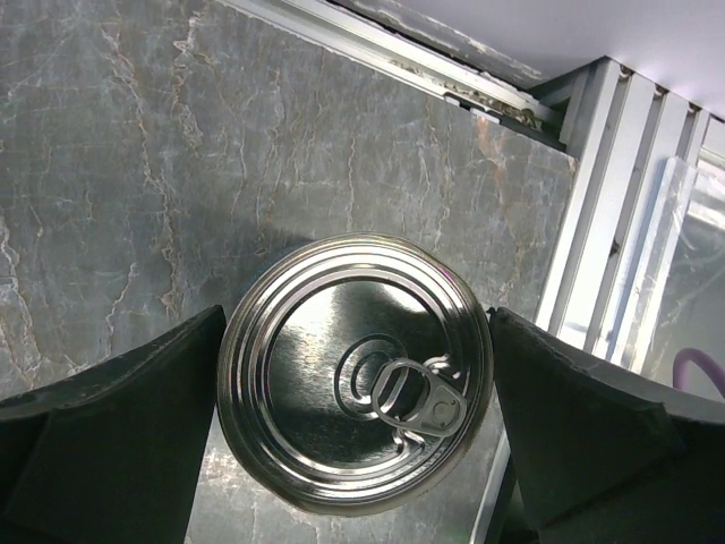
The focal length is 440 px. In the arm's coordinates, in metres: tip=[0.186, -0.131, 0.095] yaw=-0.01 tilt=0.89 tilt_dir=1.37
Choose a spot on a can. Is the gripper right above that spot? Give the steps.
Can: at (351, 374)
Going straight down, the gripper lands at: (356, 323)
Gap right in the picture ≈ -0.007 m
Gap up in the picture ≈ -0.012 m
Picture right, in the arm's axes = (cos(yaw), sin(yaw)) = (cos(-0.01), sin(-0.01)) = (1.000, -0.010)
Picture up, in the arm's axes = (-sin(yaw), cos(yaw)) = (0.010, 1.000)
Move = gap right * picture right + gap up * picture up = -0.007 * (1.000, -0.010) + (-0.012) * (0.010, 1.000) = (-0.007, -0.012) m
New position = tip + move = (0.186, -0.131) + (-0.007, -0.012) = (0.179, -0.143) m
Length of the move = sqrt((-0.007)^2 + (-0.012)^2) = 0.014 m
Lined up (within 0.02 m)? 0.014 < 0.02, so yes
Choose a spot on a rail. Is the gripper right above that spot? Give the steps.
Rail: at (600, 204)
Going straight down, the gripper lands at: (356, 323)
Gap right in the picture ≈ 0.181 m
Gap up in the picture ≈ 0.058 m
Picture right, in the arm's axes = (cos(yaw), sin(yaw)) = (cos(-0.01), sin(-0.01)) = (1.000, -0.010)
Picture up, in the arm's axes = (-sin(yaw), cos(yaw)) = (0.010, 1.000)
Move = gap right * picture right + gap up * picture up = 0.181 * (1.000, -0.010) + 0.058 * (0.010, 1.000) = (0.182, 0.056) m
New position = tip + move = (0.186, -0.131) + (0.182, 0.056) = (0.368, -0.075) m
Length of the move = sqrt(0.182^2 + 0.056^2) = 0.190 m
Lined up (within 0.02 m)? 0.190 >= 0.02, so no
